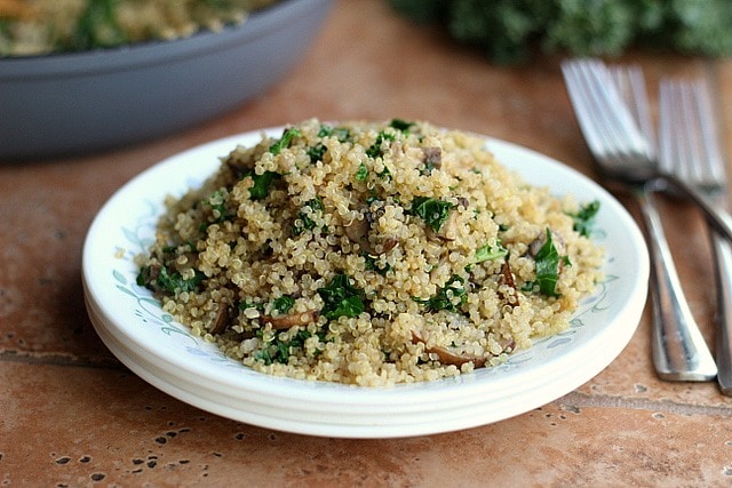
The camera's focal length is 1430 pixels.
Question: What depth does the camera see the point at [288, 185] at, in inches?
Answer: Around 19 inches

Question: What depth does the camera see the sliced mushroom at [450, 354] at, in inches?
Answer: Around 18 inches

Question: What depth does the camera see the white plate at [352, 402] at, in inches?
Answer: Around 17 inches

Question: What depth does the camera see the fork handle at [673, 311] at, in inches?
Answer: Around 21 inches

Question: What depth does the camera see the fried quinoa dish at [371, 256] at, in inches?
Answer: Around 18 inches

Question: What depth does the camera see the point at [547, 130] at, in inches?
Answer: Around 28 inches

